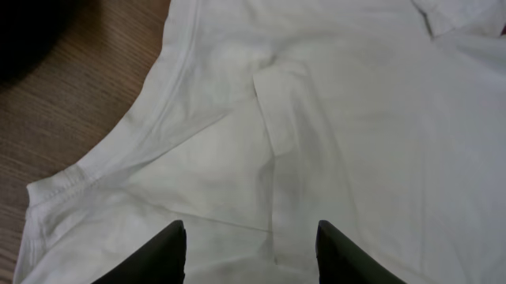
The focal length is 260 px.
| finger-to-fabric at [311, 117] gap | 14.6 cm |
